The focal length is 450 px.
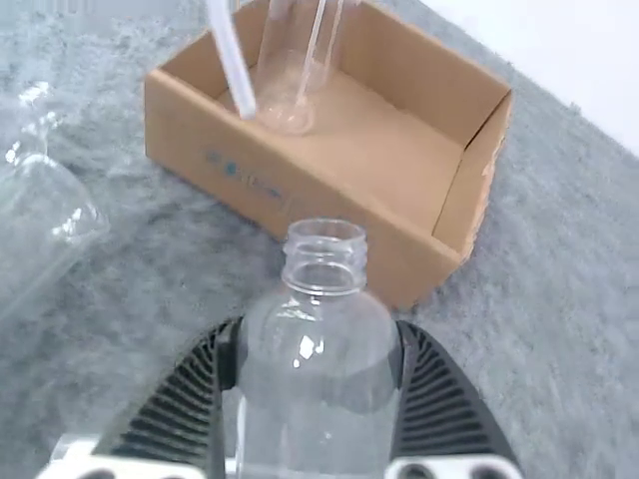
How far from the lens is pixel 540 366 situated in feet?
0.819

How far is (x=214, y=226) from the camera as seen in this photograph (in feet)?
0.756

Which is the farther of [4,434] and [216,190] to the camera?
[216,190]

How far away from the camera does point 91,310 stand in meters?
0.189

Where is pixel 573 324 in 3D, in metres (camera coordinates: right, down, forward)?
(0.148, 0.051, 0.273)

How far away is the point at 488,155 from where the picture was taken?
25.4 centimetres

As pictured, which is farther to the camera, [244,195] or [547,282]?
[547,282]

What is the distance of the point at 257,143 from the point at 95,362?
11.1 cm

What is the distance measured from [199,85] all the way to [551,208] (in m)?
0.251

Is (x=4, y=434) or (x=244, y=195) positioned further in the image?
(x=244, y=195)

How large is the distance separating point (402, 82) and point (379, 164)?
0.063 m

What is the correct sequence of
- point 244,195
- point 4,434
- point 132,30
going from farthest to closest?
point 132,30 → point 244,195 → point 4,434

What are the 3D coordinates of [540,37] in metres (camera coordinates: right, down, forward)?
(0.180, -0.173, 0.385)

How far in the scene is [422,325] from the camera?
23.9 cm

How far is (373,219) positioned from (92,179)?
0.139m

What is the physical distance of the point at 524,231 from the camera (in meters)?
0.303

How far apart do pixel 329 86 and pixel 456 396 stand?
0.857 ft

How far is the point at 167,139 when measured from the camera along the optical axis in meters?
0.217

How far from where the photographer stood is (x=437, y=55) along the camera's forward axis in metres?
0.284

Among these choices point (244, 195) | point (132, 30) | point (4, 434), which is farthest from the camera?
point (132, 30)

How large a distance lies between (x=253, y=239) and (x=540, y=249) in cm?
19.0

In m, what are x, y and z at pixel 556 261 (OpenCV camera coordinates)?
(0.149, 0.014, 0.297)

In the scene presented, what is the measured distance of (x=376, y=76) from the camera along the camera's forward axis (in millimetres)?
309
